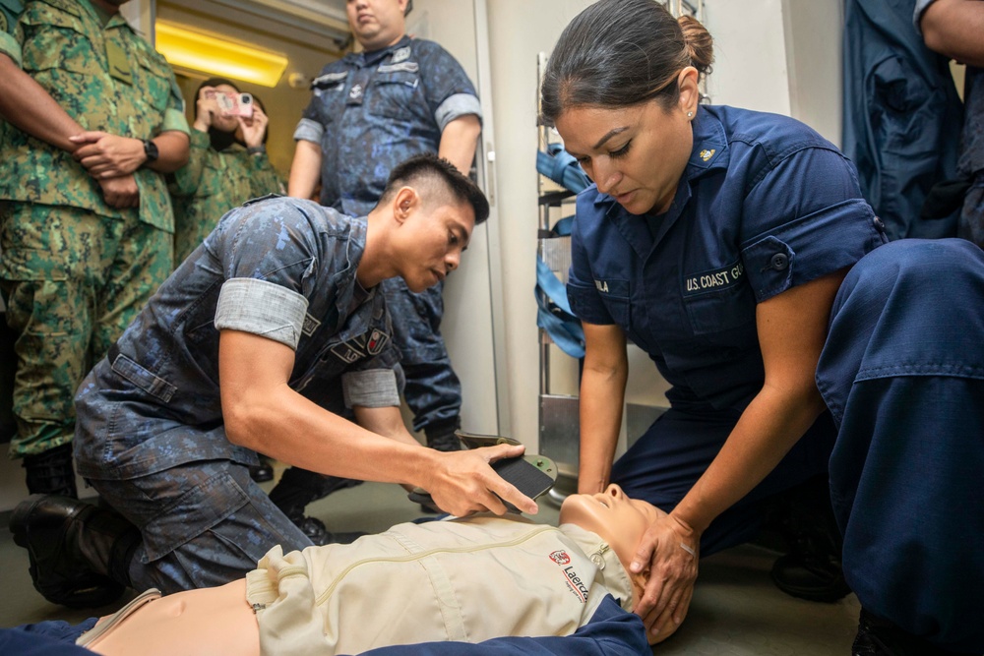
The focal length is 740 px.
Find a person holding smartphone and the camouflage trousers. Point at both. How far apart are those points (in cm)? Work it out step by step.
Person holding smartphone: pixel (218, 164), depth ≈ 236.3 cm
Camouflage trousers: pixel (422, 354), depth ≈ 195.8 cm
Difference across the image ≈ 90.4 cm
Depth difference = 236.3 - 195.8 = 40.5 cm
Distance = √(difference across the image² + depth difference²) = √(90.4² + 40.5²) = 99.1 cm
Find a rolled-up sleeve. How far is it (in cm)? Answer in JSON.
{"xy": [806, 222], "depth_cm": 102.5}
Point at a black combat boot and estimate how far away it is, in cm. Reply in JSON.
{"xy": [75, 550], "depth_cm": 127.2}
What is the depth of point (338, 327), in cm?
130.6
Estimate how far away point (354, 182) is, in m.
2.00
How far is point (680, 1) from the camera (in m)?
1.43
